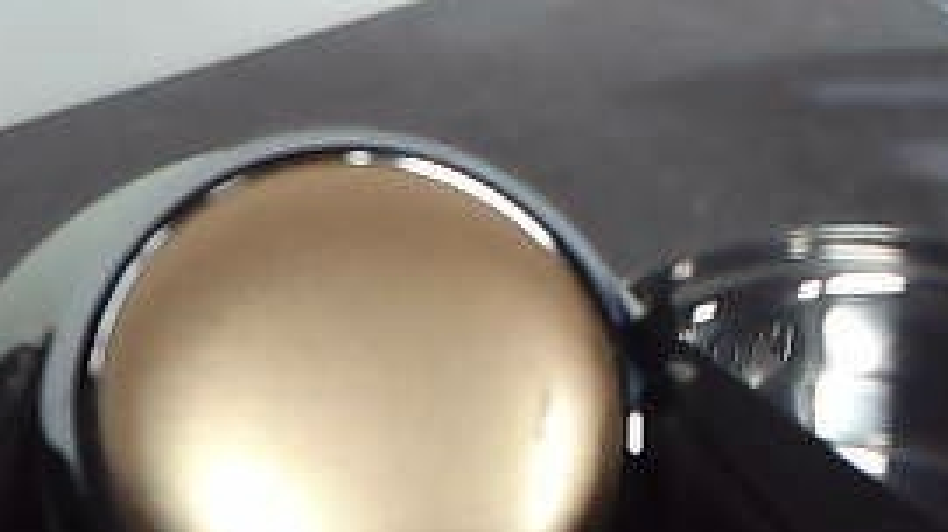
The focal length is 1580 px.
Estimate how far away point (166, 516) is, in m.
0.105
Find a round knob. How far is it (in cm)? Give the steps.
Position in the image: (358, 393)
Edges: (103, 462), (617, 376)
Size in pixels = sqrt((617 - 103)^2 + (462 - 376)^2) = 521 px
True size ≈ 3.7 cm
Distance = focal length * true size / size in pixels = 1580 * 3.7 / 521 = 11.2 cm
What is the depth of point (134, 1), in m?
0.709
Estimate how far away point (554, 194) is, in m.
0.560
